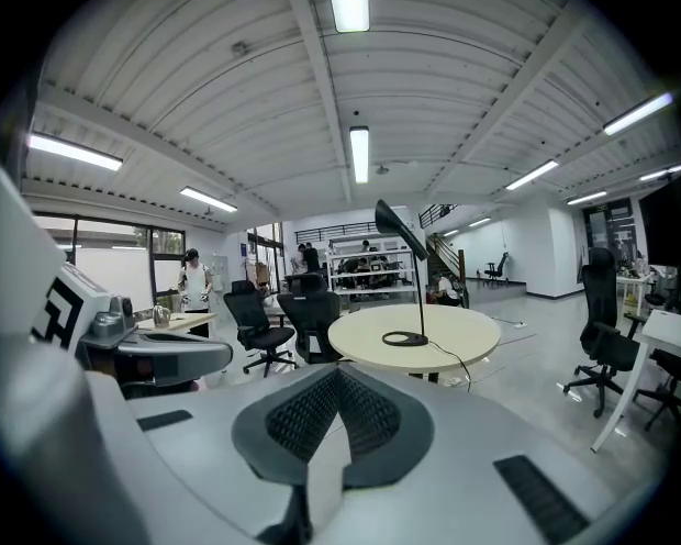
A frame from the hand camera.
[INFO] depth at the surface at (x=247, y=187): 2.88 metres.
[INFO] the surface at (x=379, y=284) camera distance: 4.10 metres.
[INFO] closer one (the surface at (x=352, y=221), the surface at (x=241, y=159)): The surface at (x=241, y=159).
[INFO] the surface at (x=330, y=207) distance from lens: 4.25 metres.
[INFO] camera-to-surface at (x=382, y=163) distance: 2.45 metres.
